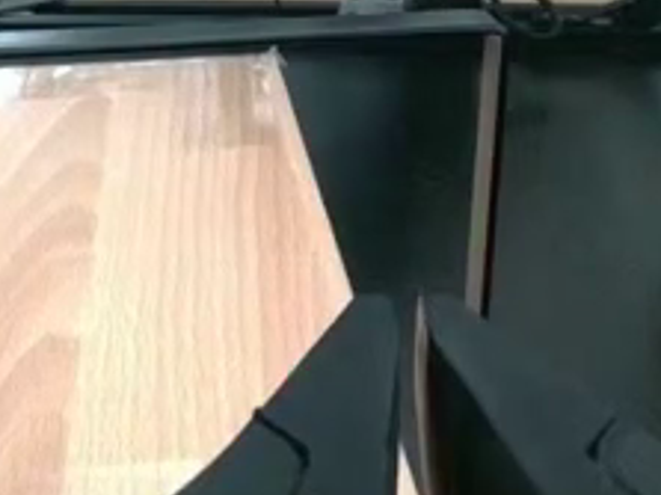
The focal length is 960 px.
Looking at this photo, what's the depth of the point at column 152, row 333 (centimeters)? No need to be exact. 32 cm
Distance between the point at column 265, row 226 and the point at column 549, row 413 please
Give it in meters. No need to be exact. 0.31 m
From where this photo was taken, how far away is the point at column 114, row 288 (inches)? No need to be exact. 13 in
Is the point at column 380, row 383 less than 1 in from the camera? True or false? false
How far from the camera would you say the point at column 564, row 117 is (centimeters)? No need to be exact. 58 cm
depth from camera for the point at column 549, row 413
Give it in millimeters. 76 mm
